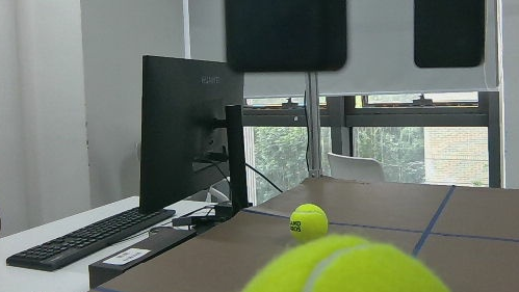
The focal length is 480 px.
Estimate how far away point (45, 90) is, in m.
2.27
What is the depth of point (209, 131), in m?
1.20
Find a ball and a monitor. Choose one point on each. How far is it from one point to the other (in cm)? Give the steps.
Ball: at (308, 224), depth ≈ 83.5 cm
Monitor: at (192, 141), depth ≈ 112.2 cm
Difference across the image ≈ 29.2 cm
Depth difference = 112.2 - 83.5 = 28.7 cm
Distance = √(difference across the image² + depth difference²) = √(29.2² + 28.7²) = 40.9 cm
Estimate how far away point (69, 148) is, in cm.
224.1
